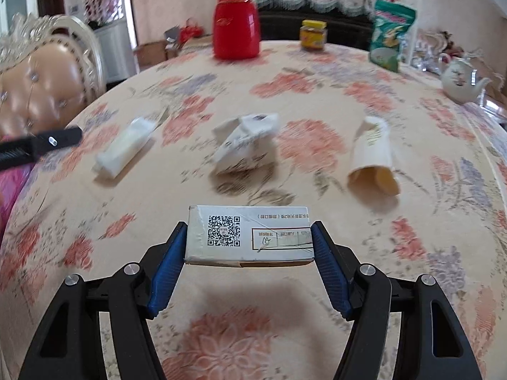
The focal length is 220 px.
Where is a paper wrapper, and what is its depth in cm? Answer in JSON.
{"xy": [245, 139], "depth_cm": 20.6}
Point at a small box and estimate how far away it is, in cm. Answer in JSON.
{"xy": [223, 236], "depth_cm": 10.8}
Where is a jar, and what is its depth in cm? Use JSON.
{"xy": [312, 31], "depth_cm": 59.3}
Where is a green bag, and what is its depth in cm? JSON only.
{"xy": [394, 18], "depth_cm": 46.7}
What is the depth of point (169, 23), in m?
3.106
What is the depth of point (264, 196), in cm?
20.8
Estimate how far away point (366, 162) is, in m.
0.192
